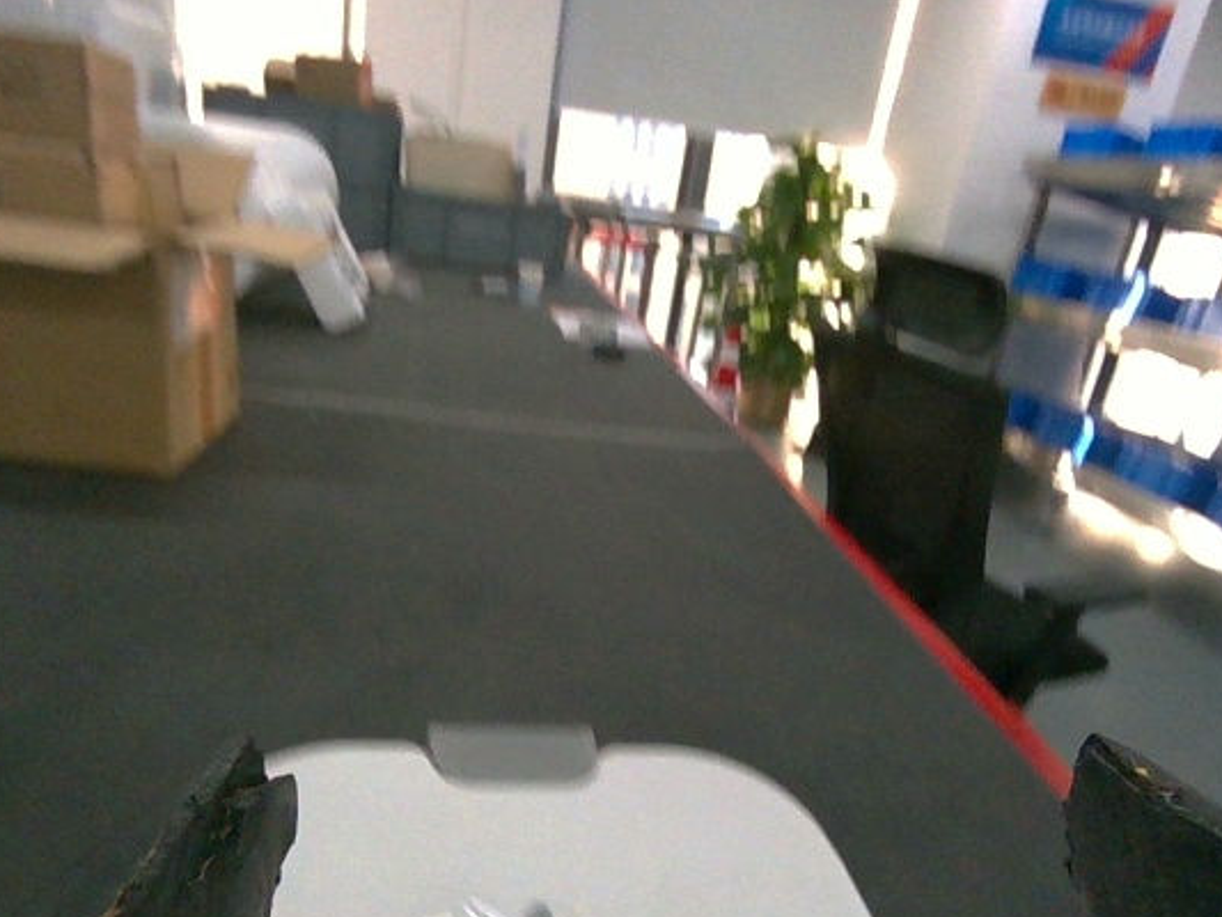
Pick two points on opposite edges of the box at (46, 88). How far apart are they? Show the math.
Physical span ≈ 8.8 cm
Edge pixels: (41, 136), (53, 41)
Span in the image = √((53 - 41)² + (136 - 41)²) = 96 px
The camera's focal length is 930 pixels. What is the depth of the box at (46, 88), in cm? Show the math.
Depth = focal length × physical span / span in the image = 930 × 8.8 / 96 = 85.3 cm
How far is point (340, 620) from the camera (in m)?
0.78
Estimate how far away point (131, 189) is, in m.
0.95
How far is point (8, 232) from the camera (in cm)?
83.8
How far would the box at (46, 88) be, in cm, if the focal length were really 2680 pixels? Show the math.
Depth = focal length × physical span / span in the image = 2680 × 8.8 / 96 = 245.7 cm
